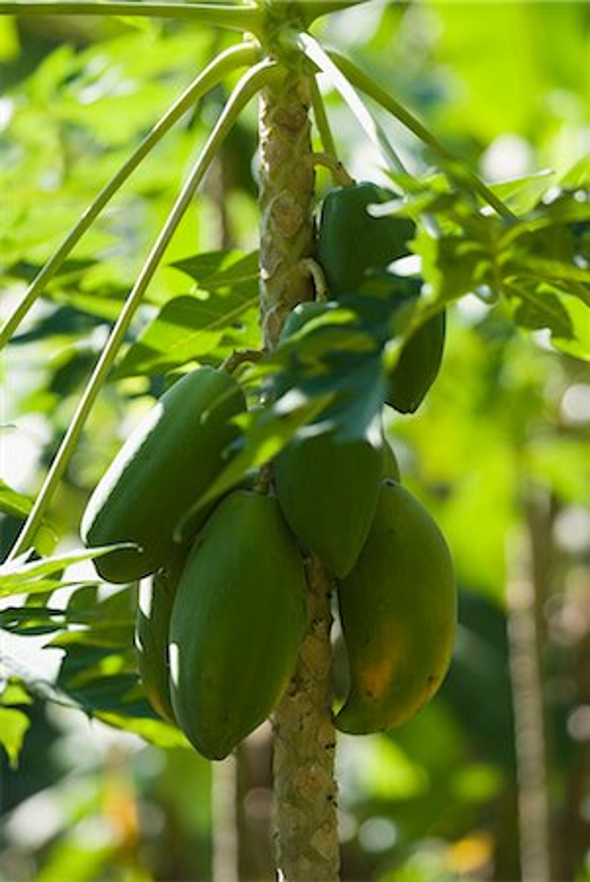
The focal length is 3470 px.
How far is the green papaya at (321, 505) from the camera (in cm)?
262.0
